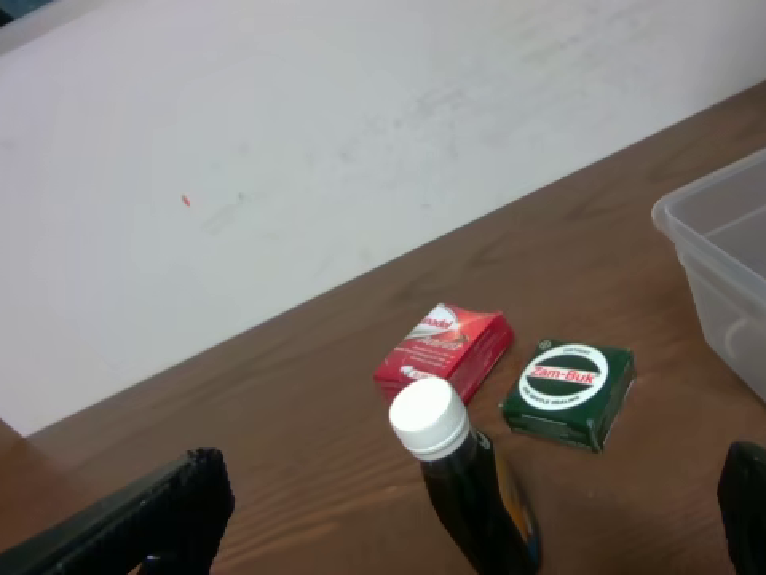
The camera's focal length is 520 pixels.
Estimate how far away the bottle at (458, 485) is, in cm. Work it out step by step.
True span ≈ 3.5 cm
Edges: (433, 501), (501, 461)
Apparent span = √((501 − 433)² + (501 − 461)²) = 79 px
Distance from the camera = focal length × true span / apparent span = 520 × 3.5 / 79 = 23.0 cm
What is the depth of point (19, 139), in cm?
53.3
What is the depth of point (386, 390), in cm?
39.7
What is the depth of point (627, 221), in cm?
49.2
